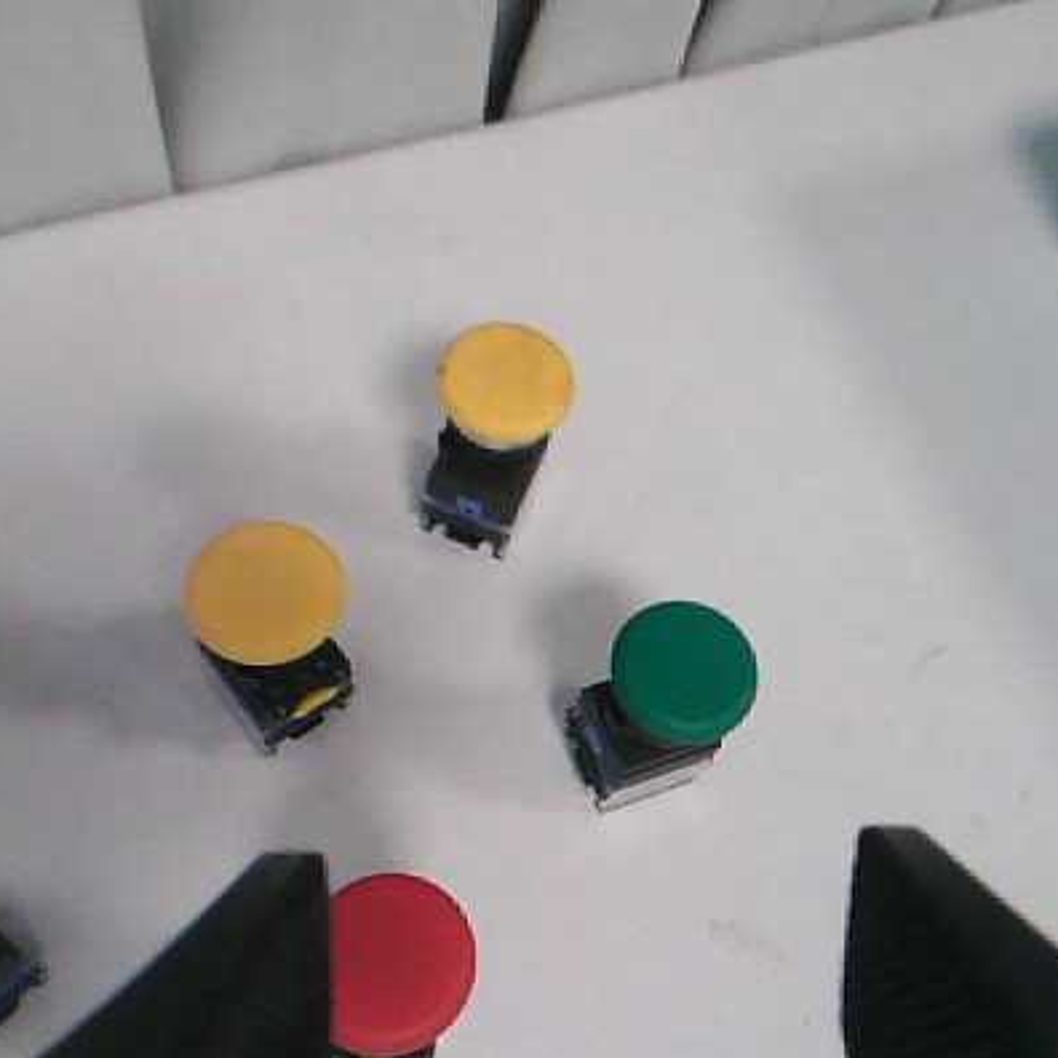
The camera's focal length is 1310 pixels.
In reality, the green-capped button at <685, 669> is 0.038 m wide.
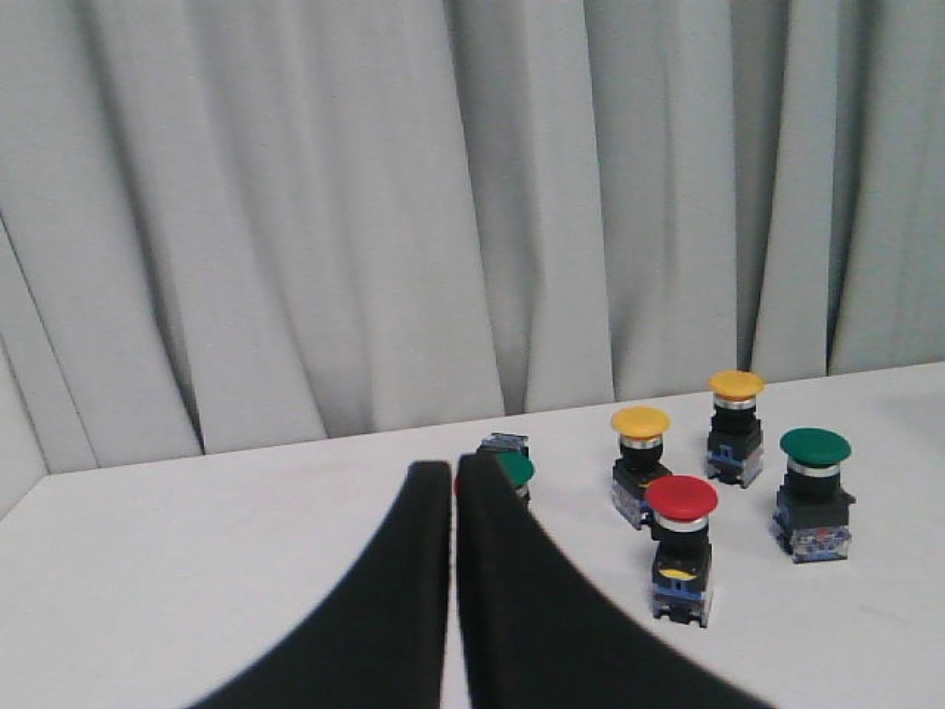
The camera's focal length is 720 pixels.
In reality, the round domed red cap at <684, 498> is 0.038 m wide.
